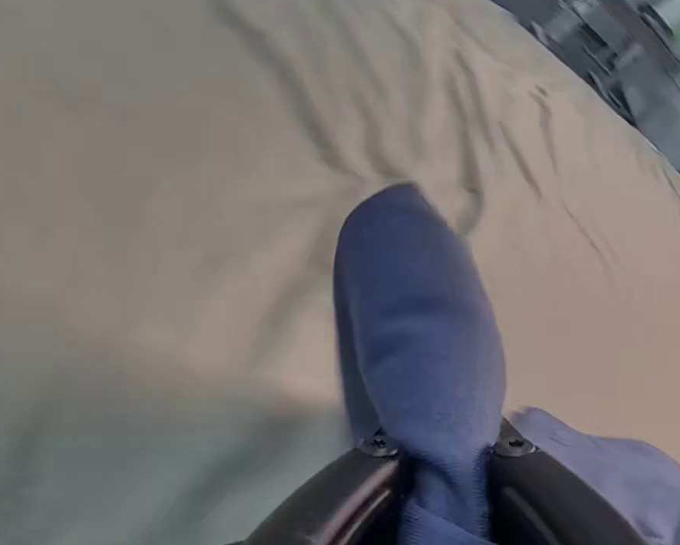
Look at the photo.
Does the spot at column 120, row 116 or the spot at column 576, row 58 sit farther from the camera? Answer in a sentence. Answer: Between the spot at column 120, row 116 and the spot at column 576, row 58, the more distant from the lens is the spot at column 576, row 58.
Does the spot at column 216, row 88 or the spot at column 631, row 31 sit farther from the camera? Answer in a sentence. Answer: Between the spot at column 216, row 88 and the spot at column 631, row 31, the more distant from the lens is the spot at column 631, row 31.
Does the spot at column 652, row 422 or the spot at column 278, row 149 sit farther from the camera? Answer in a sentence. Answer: Between the spot at column 652, row 422 and the spot at column 278, row 149, the more distant from the lens is the spot at column 652, row 422.
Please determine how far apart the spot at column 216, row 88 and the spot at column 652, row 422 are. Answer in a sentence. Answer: The distance from the spot at column 216, row 88 to the spot at column 652, row 422 is 51.8 centimeters.
